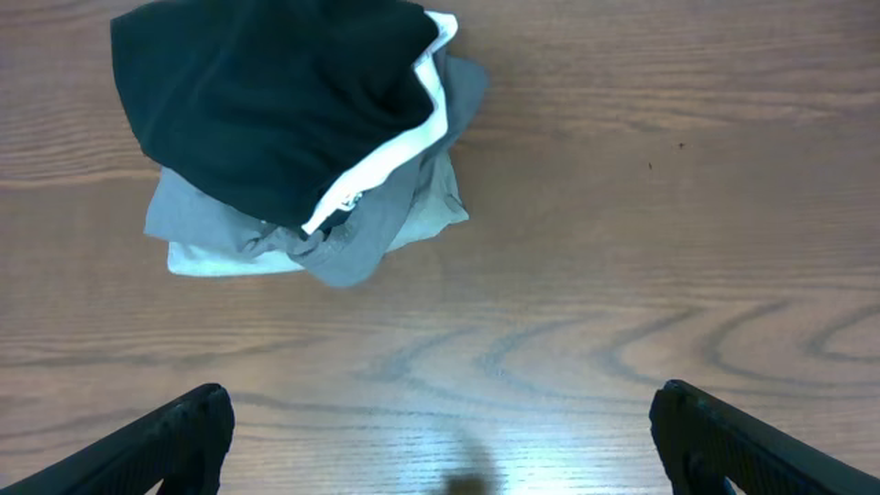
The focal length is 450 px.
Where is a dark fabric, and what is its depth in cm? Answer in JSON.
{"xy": [270, 87], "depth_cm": 28.5}
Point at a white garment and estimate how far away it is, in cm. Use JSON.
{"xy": [367, 173], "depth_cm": 35.0}
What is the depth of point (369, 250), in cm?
39.2
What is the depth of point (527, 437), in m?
0.416
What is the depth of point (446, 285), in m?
0.441
